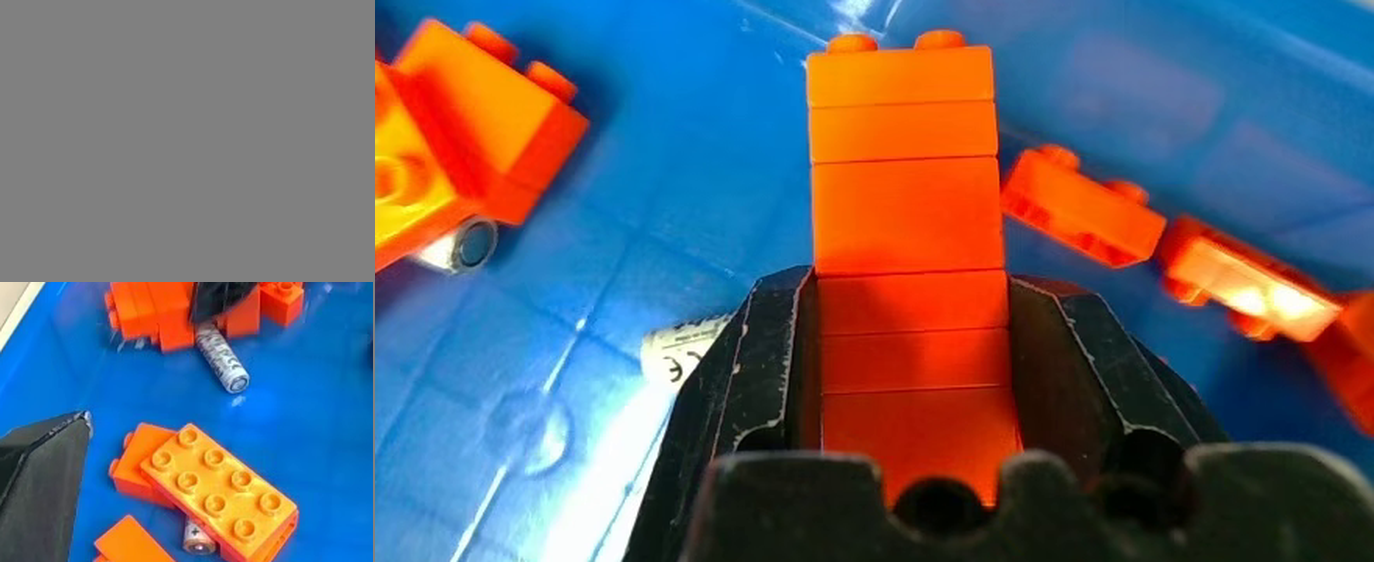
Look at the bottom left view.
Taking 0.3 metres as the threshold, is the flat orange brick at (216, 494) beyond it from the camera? no
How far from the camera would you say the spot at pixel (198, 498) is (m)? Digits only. 0.213
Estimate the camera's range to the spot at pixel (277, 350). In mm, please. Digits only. 286
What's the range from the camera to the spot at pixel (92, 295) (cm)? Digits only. 27.0
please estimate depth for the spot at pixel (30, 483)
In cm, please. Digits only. 7.7
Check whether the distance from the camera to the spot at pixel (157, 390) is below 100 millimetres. no
